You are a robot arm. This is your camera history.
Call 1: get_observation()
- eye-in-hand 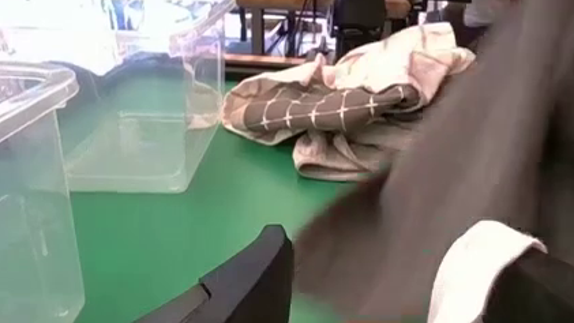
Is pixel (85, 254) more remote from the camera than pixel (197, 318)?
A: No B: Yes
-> B
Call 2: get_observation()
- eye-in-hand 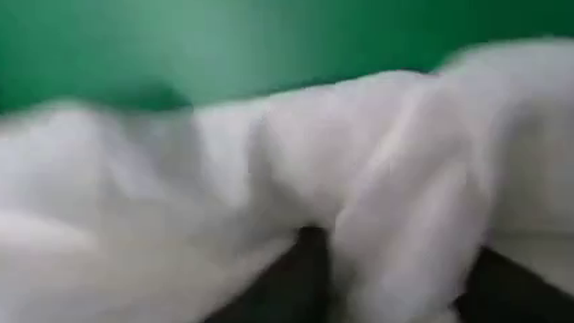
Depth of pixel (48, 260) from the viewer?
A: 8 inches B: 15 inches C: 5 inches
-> C
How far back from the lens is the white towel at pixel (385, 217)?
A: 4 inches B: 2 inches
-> A
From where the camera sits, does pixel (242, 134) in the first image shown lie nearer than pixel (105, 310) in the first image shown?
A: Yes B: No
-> B
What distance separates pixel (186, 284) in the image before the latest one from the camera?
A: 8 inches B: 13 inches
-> B
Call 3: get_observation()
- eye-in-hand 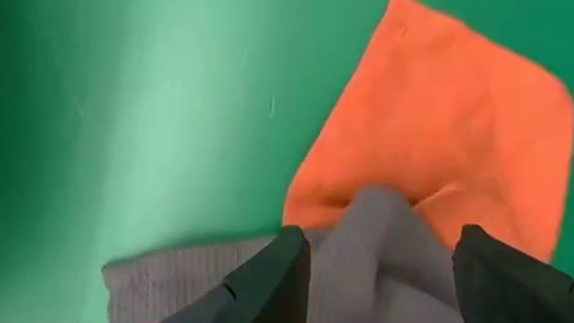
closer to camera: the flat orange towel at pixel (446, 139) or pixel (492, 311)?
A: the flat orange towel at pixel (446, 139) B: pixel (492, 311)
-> B
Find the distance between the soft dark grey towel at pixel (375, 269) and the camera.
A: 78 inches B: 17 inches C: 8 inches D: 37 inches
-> C
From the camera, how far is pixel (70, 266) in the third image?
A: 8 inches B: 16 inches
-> A
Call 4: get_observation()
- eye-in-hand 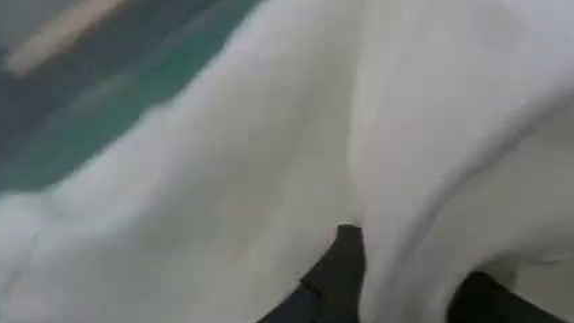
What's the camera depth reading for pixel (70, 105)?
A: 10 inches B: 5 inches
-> A
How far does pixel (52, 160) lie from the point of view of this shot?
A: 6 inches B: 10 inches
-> B
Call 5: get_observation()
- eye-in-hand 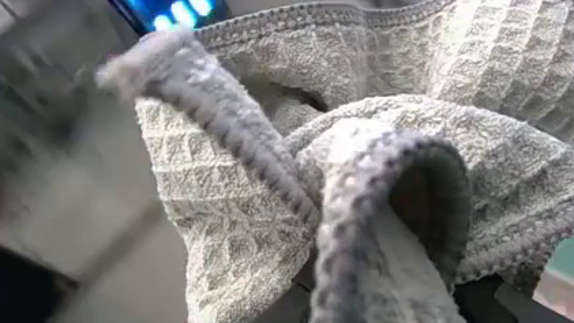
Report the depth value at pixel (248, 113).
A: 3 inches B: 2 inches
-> A
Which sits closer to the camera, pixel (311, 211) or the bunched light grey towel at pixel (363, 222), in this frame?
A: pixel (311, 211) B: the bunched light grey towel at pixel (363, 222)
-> B
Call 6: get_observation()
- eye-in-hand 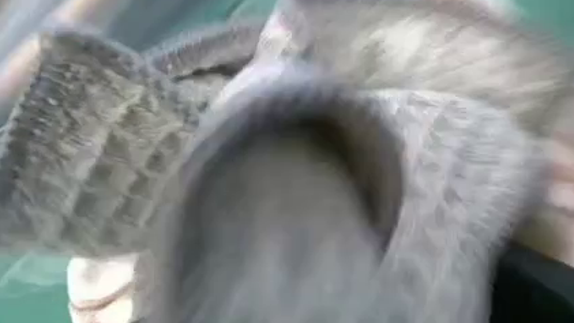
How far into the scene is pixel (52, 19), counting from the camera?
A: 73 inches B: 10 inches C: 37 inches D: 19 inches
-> B
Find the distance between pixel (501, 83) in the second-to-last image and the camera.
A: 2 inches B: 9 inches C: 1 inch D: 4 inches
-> D
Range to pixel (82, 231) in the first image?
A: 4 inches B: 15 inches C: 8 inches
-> B
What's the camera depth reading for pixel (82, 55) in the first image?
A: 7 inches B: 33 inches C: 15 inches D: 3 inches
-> C
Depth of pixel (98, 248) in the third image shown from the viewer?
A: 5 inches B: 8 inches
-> B
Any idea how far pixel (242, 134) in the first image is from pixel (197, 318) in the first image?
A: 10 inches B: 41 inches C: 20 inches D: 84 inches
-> C
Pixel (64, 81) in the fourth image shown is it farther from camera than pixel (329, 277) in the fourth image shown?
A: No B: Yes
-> B
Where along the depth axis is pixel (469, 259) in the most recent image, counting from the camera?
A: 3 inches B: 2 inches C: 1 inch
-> A
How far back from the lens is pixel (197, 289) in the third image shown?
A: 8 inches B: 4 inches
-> A
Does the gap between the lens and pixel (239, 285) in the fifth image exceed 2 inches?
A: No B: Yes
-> B
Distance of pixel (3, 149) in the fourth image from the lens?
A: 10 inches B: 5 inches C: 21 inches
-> A
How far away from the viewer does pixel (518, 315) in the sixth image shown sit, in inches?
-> 3 inches.
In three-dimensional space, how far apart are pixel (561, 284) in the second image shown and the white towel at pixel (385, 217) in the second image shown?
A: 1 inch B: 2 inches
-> B
